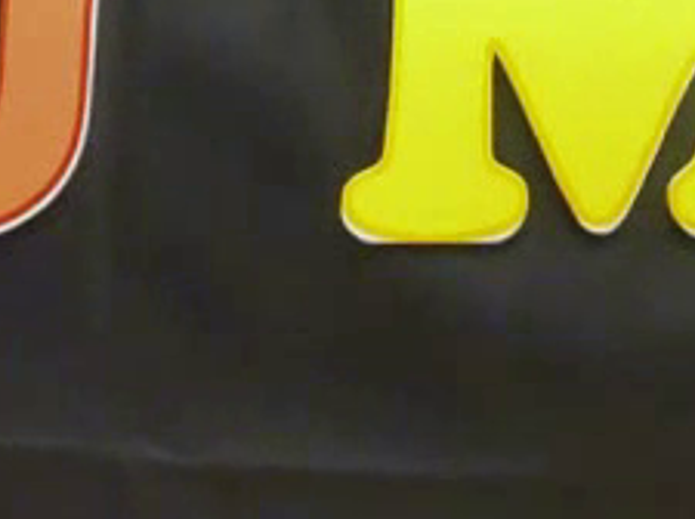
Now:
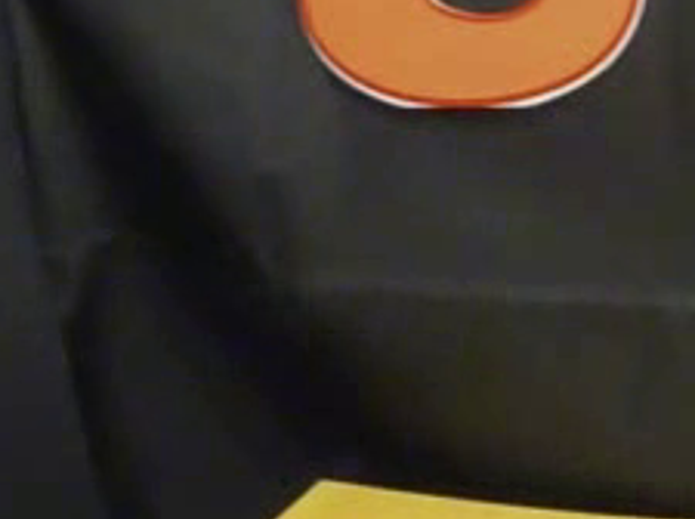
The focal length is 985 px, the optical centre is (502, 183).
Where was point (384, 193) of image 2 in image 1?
out of view
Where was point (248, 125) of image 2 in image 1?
out of view
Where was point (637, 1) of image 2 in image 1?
[79, 136]
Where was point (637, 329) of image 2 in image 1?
[80, 477]
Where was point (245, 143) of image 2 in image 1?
out of view
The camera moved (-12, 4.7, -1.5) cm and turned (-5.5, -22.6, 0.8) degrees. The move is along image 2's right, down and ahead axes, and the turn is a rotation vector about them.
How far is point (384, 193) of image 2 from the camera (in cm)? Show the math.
Match in image 1: out of view, so can't triangulate
Estimated depth ≈ 71.8 cm
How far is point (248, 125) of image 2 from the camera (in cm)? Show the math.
Match in image 1: out of view, so can't triangulate
Estimated depth ≈ 72.6 cm
